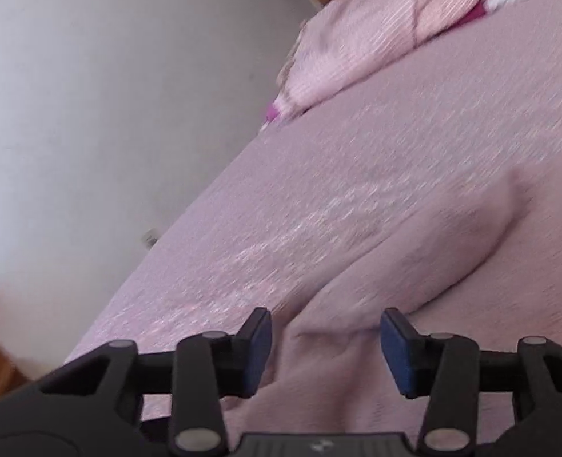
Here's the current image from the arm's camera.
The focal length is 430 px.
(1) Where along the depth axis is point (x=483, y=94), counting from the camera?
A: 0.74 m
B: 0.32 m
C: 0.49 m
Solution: C
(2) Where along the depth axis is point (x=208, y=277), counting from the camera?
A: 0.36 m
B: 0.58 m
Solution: B
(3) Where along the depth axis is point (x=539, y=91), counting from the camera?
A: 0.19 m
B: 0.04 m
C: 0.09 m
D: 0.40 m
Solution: D
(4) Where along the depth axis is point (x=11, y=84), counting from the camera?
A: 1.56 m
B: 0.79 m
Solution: A
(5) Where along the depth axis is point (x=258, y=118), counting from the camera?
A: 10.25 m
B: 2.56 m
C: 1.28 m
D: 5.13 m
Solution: B
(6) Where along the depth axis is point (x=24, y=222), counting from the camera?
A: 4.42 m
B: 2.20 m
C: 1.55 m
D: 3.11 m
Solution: C
